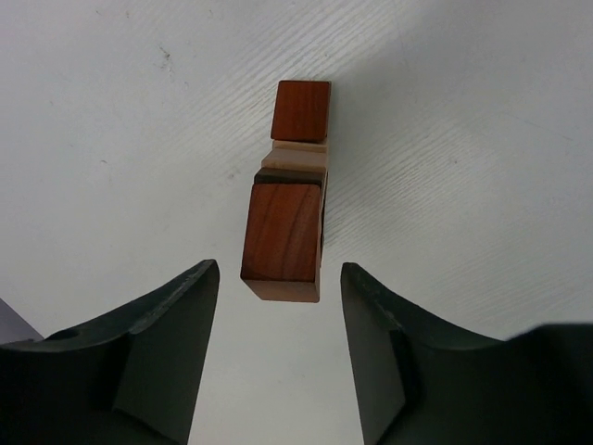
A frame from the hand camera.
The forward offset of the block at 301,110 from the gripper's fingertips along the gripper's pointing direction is 0.095 meters.
